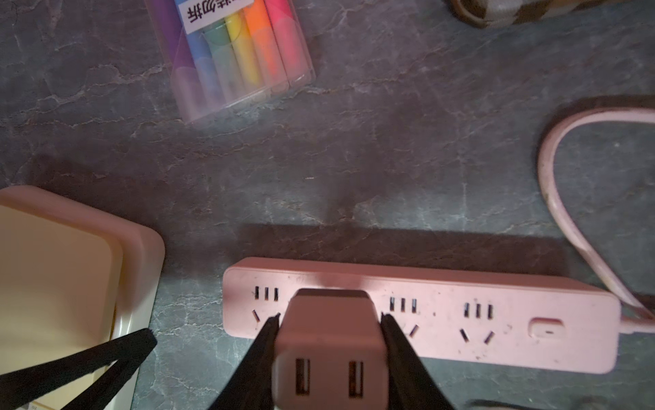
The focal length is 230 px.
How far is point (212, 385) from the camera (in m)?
0.184
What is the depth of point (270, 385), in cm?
7.9
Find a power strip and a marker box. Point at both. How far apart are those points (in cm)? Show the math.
Power strip: pixel (528, 320), depth ~ 13.0 cm
Marker box: pixel (233, 46), depth ~ 15.5 cm
Difference across the image ~ 24.0 cm
Depth difference = 15.5 - 13.0 = 2.5 cm
Distance = sqrt(difference across the image**2 + depth difference**2) = sqrt(24.0**2 + 2.5**2) = 24.1 cm
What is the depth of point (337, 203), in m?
0.166
